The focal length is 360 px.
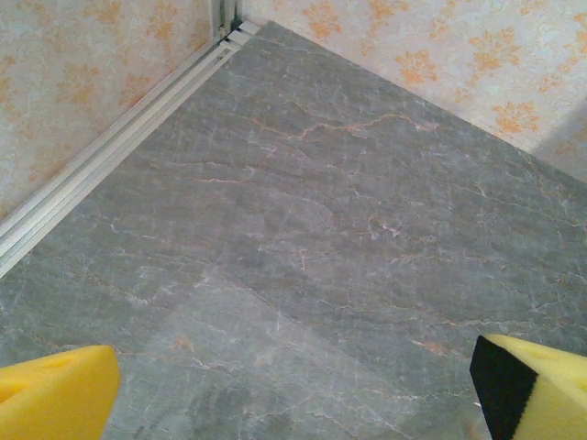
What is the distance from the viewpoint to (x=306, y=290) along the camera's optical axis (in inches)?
14.10

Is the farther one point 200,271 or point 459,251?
point 459,251

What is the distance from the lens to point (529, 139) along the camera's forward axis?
0.47m

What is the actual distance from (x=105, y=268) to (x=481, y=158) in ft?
1.51

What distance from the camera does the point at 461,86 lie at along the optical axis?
461mm

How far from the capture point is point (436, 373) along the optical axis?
0.34m

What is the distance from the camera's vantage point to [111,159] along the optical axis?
0.40m

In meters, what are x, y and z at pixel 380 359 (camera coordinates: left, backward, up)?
(-0.086, -0.338, -0.131)

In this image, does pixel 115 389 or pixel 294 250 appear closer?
pixel 115 389

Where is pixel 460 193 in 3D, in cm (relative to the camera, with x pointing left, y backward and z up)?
(-20.9, -43.7, 3.3)

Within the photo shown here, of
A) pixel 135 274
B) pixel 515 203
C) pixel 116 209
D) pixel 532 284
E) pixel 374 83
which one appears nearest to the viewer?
pixel 135 274

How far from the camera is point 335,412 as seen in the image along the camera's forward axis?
12.32 inches

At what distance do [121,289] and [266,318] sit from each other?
0.14 metres

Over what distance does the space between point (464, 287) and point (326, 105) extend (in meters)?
0.28

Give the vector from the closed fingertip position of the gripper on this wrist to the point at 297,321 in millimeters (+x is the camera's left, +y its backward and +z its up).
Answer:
(-7, -250, -61)

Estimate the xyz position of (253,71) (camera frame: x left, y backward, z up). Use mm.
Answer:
(47, -480, 200)

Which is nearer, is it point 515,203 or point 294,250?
point 294,250

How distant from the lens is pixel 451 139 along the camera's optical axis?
47.3 centimetres

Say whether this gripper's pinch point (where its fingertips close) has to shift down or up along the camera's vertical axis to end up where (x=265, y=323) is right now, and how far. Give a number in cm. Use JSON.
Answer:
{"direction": "down", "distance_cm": 6.1}

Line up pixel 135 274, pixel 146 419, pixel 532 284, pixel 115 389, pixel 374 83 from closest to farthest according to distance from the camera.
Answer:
1. pixel 115 389
2. pixel 146 419
3. pixel 135 274
4. pixel 532 284
5. pixel 374 83

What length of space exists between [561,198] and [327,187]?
0.31 meters

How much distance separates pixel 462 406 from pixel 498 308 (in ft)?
0.36

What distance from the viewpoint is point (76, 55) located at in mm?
370

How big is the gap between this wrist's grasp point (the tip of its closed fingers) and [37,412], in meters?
0.06

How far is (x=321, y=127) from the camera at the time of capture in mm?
452

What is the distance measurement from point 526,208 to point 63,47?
21.45 inches

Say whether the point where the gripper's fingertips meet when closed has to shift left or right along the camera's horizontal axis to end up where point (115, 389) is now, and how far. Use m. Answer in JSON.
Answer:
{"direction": "left", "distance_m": 0.047}
